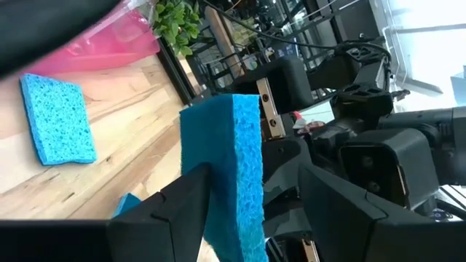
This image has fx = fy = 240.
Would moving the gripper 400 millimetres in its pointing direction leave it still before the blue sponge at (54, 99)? No
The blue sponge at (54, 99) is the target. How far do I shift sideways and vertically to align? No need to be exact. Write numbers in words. Left by two hundred nineteen millimetres / up by zero millimetres
